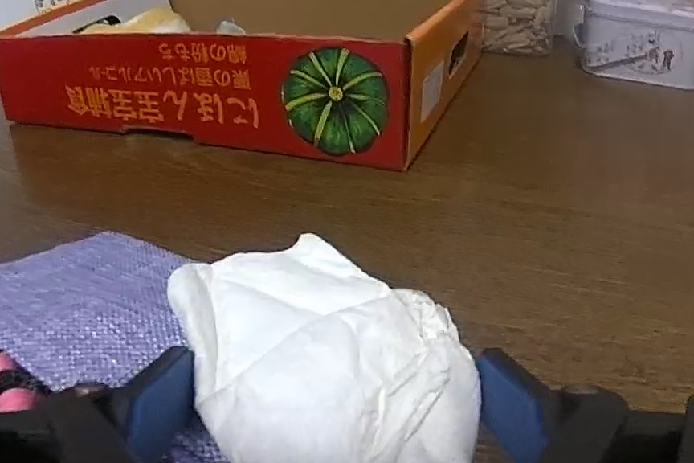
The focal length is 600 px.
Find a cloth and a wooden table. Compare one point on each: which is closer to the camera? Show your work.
Cloth: at (336, 387), depth ≈ 11.8 cm
Wooden table: at (617, 250), depth ≈ 24.4 cm
Comparison: 11.8 < 24.4
Closer: cloth
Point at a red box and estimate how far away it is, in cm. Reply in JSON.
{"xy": [207, 97], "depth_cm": 33.1}
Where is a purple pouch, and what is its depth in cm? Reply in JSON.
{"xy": [79, 306], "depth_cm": 18.7}
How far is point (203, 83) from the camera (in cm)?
32.6
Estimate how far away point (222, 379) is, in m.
0.12
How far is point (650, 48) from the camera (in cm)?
41.7
